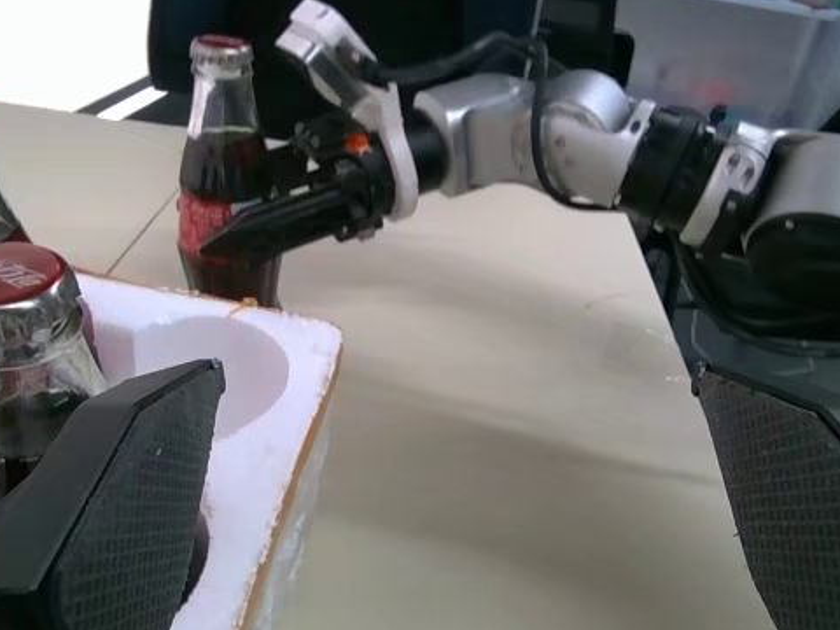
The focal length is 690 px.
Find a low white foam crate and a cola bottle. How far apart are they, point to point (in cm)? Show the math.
Low white foam crate: at (279, 356), depth ≈ 26.6 cm
Cola bottle: at (224, 153), depth ≈ 33.3 cm
Gap across the image ≈ 10.3 cm
Depth gap = 33.3 - 26.6 = 6.7 cm
Total distance = sqrt(gap across the image^2 + depth gap^2) = sqrt(10.3^2 + 6.7^2) = 12.3 cm
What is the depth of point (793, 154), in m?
0.338
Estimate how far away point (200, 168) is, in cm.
33.9
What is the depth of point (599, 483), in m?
0.361
